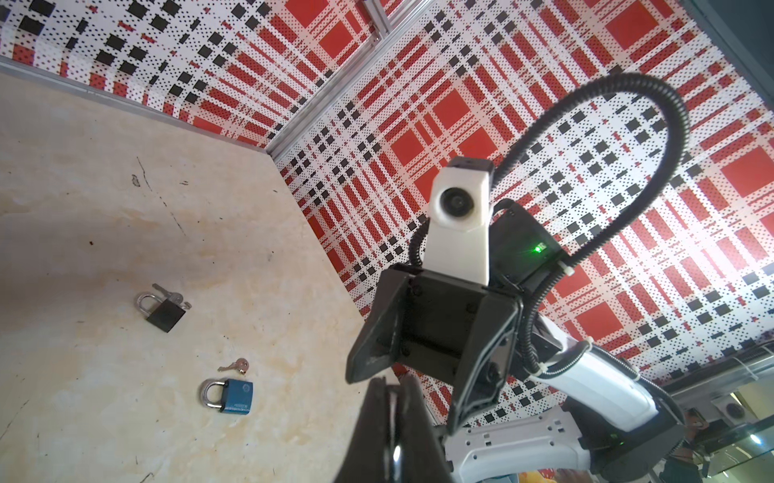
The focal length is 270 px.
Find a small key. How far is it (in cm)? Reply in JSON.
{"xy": [240, 366], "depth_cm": 39.1}
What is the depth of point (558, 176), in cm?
63.1
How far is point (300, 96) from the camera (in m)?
0.746
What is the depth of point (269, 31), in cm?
55.9
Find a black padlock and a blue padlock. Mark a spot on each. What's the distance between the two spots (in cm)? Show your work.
Black padlock: at (167, 312), depth ~ 34.6 cm
Blue padlock: at (235, 403), depth ~ 34.8 cm
Offset across the image ~ 13.8 cm
Depth offset = 34.8 - 34.6 = 0.2 cm
Straight-line distance = sqrt(offset across the image**2 + depth offset**2) = sqrt(13.8**2 + 0.2**2) = 13.8 cm
